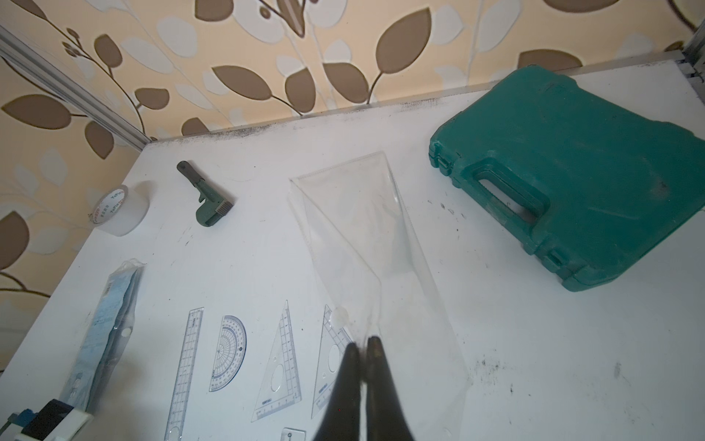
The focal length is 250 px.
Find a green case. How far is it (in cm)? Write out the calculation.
Pixel: (603, 170)
Endpoints: (511, 232), (624, 109)
Size in the image = sqrt((624 - 511)^2 + (232 - 109)^2) = 167 px
Physical size: about 18.6 cm
Depth = focal length * physical size / size in the image = 250 * 18.6 / 167 = 27.8 cm
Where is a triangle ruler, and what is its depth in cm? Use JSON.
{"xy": [280, 389], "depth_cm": 31.0}
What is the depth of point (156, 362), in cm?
37.6
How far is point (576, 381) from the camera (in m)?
0.238
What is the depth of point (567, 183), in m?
0.266
